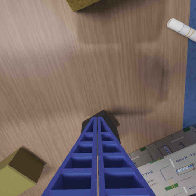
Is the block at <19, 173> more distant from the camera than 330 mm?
no
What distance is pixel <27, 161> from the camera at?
153 mm
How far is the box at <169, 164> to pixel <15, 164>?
174 mm
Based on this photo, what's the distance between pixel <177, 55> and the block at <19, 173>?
206 mm
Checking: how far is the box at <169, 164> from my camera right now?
145 mm
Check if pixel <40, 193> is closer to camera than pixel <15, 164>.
no
